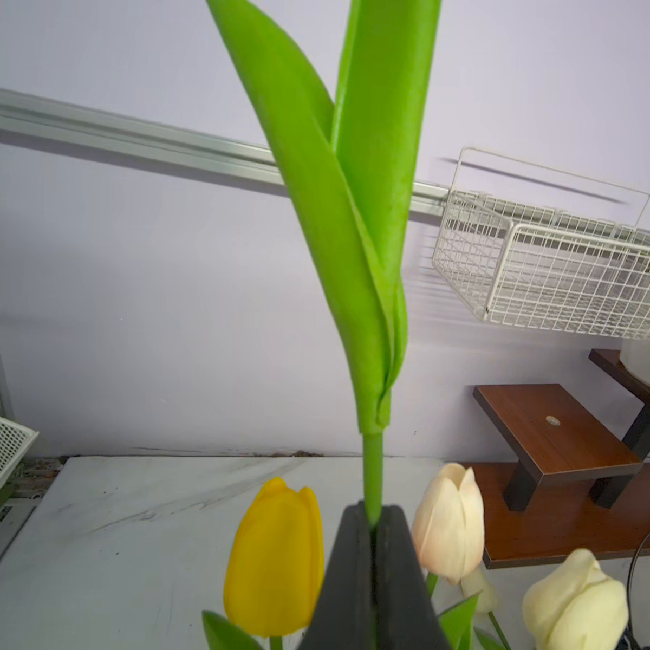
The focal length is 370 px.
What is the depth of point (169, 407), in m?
0.49
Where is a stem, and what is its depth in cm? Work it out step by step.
Position in the image: (371, 441)
Opposite edges: (372, 435), (374, 528)
Size in the image = √((374 − 372)² + (528 − 435)²) = 93 px
Actual size ≈ 2.0 cm
Distance = focal length × actual size / size in the image = 370 × 2.0 / 93 = 8.0 cm
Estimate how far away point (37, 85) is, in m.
0.33
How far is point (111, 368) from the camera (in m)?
0.46
